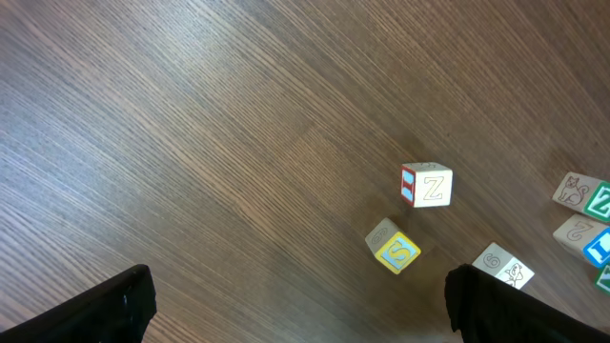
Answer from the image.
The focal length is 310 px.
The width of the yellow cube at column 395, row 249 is 39mm.
